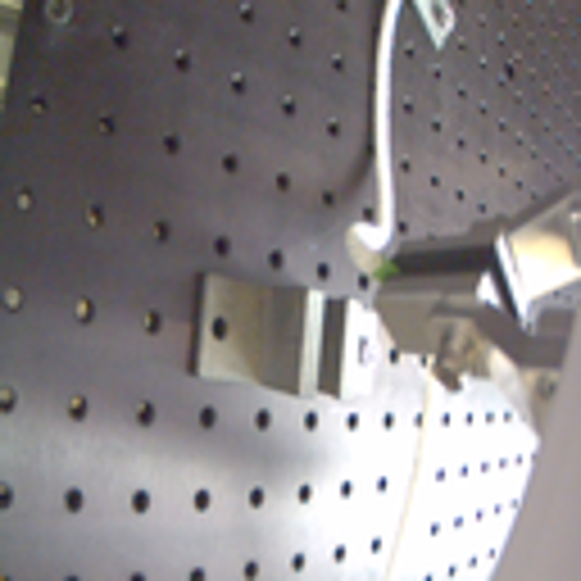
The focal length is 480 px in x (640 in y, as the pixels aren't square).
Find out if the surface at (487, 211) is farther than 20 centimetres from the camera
yes
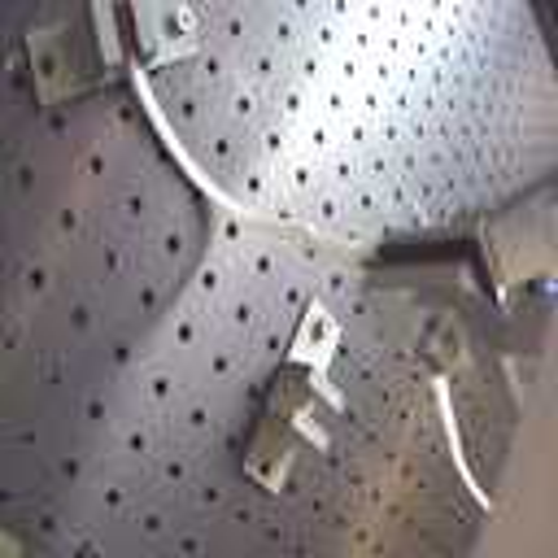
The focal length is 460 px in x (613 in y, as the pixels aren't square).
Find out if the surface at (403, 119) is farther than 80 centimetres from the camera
no
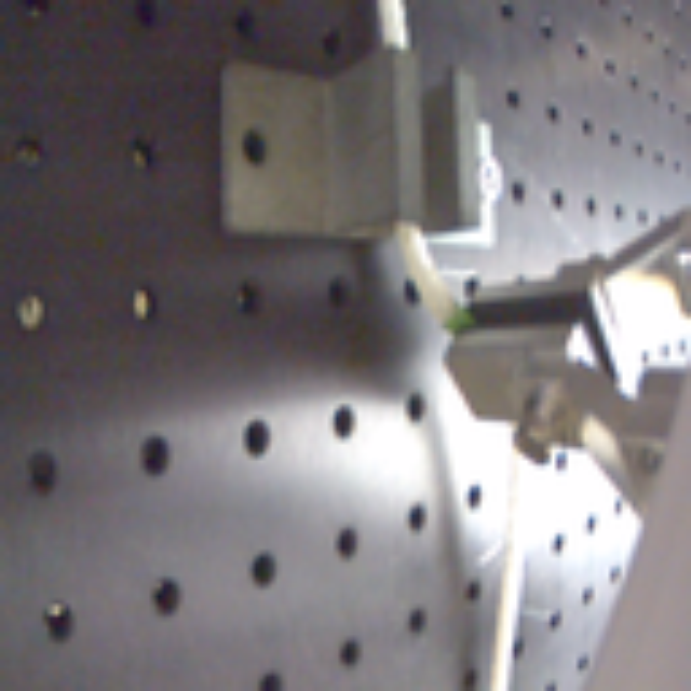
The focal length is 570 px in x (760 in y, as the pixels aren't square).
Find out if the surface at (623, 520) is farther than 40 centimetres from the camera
no
